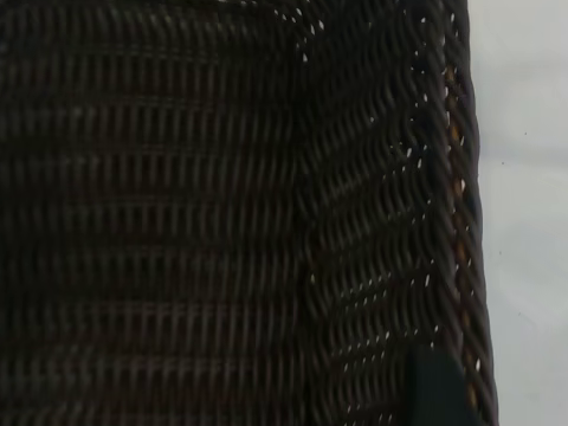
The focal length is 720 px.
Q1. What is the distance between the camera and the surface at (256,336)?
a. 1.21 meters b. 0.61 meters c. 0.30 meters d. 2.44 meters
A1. c

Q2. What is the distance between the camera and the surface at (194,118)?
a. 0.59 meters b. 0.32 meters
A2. b

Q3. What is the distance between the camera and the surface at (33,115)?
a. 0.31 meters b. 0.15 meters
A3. a

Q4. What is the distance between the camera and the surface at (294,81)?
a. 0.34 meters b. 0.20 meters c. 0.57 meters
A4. a

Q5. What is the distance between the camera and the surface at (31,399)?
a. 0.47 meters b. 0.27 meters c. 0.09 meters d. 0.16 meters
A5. b

